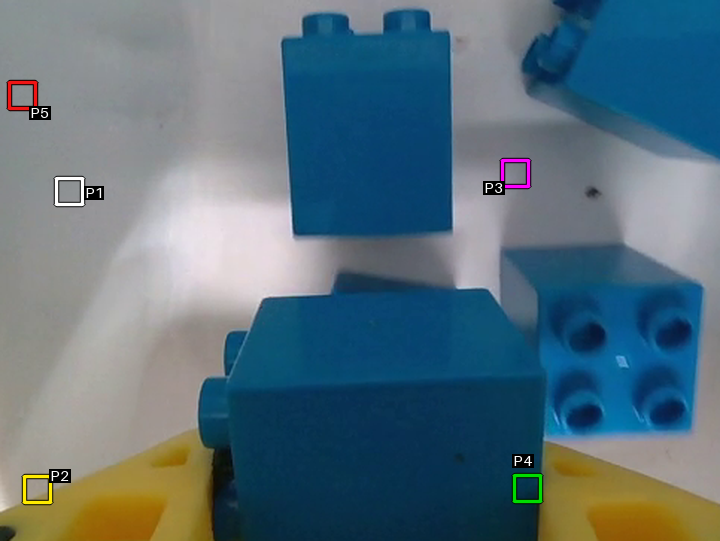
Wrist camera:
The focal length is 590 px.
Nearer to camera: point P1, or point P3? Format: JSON {"estimate": "point P1"}
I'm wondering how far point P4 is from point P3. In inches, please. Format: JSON {"estimate_in": 3}
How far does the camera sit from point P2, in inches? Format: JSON {"estimate_in": 4}
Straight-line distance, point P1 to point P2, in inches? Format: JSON {"estimate_in": 2}
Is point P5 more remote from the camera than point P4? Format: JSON {"estimate": true}
